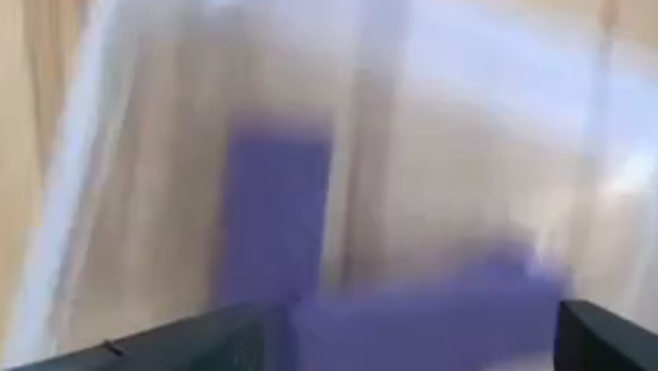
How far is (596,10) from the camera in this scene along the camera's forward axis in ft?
0.752

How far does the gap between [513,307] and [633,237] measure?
0.212 ft

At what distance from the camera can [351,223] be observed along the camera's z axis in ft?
0.691

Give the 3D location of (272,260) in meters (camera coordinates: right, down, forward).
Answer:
(-0.015, 0.020, 0.204)

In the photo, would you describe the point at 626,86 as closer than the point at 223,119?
No

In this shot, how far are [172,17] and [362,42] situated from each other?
5.1 cm

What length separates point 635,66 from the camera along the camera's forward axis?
23.7 cm

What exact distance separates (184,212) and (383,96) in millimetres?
63

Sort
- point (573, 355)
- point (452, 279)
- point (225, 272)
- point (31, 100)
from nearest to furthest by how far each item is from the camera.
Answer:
1. point (573, 355)
2. point (31, 100)
3. point (225, 272)
4. point (452, 279)

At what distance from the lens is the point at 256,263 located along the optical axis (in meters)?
0.202

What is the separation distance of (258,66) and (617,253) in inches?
5.23

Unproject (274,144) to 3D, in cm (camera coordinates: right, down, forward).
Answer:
(-1.4, -1.1, 20.0)

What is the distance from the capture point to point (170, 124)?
0.627ft

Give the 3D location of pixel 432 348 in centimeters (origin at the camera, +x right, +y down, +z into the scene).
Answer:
(2.8, 4.4, 20.2)

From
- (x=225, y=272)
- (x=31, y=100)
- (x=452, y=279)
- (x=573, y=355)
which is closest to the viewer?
(x=573, y=355)

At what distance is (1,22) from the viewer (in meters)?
0.176

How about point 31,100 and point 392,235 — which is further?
point 392,235

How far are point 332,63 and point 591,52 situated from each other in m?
0.085

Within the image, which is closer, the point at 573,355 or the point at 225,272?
the point at 573,355

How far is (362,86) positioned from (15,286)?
0.337 ft

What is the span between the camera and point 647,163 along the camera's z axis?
0.795ft

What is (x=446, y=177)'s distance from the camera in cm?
21.9

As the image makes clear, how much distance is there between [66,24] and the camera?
0.593 ft
